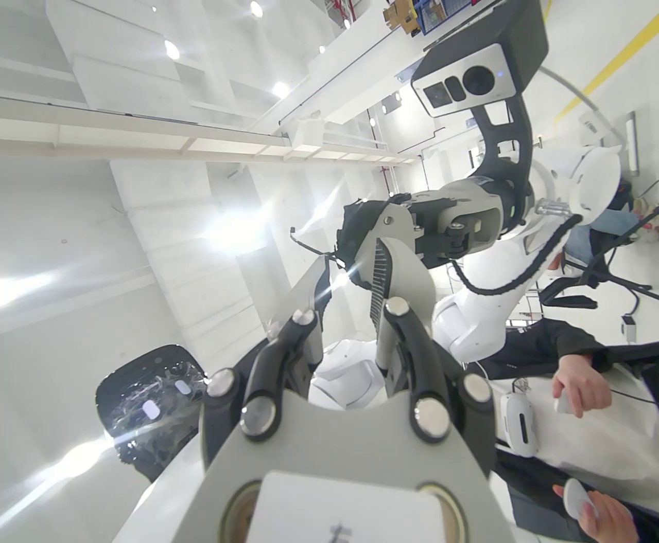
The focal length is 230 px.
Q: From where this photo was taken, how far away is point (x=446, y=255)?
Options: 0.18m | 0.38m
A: 0.18m
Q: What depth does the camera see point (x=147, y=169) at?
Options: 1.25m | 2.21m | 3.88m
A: 3.88m
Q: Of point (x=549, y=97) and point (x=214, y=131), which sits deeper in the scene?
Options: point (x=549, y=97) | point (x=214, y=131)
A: point (x=214, y=131)
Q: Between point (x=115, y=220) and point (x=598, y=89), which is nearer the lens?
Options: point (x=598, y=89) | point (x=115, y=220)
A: point (x=598, y=89)
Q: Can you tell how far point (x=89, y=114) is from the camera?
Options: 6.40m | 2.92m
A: 2.92m
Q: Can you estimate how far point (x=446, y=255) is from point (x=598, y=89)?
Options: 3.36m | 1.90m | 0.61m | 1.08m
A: 3.36m
